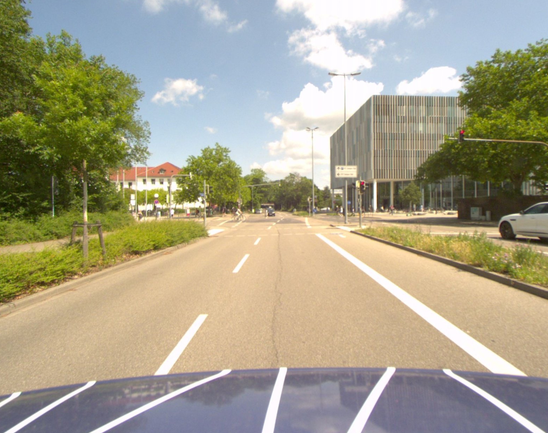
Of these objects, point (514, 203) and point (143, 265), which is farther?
point (514, 203)

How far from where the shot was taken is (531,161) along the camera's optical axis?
28.0m

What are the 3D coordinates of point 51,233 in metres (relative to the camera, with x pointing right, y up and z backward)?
(-10.14, -0.75, -14.98)

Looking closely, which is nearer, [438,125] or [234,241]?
[234,241]

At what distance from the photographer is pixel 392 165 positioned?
7469 cm

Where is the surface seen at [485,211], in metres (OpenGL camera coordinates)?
(21.52, 0.48, -31.81)

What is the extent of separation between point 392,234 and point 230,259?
841 cm

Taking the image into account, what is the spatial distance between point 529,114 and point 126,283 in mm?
30869

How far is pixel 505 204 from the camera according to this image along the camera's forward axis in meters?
29.2

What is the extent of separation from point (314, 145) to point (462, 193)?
40.8 meters

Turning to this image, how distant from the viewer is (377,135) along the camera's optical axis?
7427 centimetres

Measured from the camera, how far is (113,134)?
339 inches

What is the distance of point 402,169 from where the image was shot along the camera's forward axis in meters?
74.9

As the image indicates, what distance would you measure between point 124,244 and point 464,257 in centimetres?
961

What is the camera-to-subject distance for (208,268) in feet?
29.6

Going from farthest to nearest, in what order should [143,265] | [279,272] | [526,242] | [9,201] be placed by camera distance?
[9,201]
[526,242]
[143,265]
[279,272]

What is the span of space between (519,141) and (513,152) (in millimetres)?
825

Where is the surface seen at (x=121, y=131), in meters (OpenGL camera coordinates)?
(-4.06, 2.28, -8.59)

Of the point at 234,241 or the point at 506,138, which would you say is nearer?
the point at 234,241

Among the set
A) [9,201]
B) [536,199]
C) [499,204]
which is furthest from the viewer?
[499,204]

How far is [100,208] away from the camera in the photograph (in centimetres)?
2135

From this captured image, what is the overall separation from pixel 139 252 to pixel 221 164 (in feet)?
147

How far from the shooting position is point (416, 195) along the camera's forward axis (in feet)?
193
